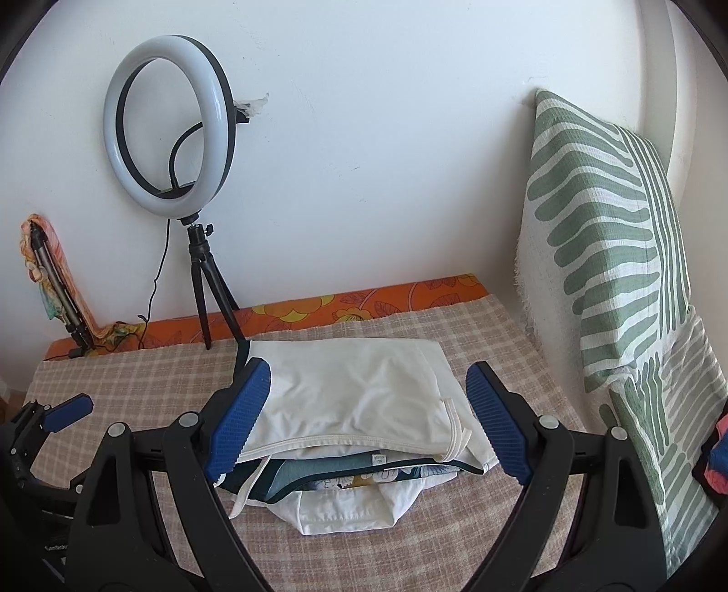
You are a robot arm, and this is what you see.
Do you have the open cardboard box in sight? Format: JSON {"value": false}
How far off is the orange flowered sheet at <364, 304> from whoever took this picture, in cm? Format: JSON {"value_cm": 51.7}
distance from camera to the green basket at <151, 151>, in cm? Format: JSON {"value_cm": null}
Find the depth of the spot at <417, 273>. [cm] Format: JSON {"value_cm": 55.2}
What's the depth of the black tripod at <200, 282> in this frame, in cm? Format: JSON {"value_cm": 37.0}
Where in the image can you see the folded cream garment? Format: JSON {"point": [360, 400]}
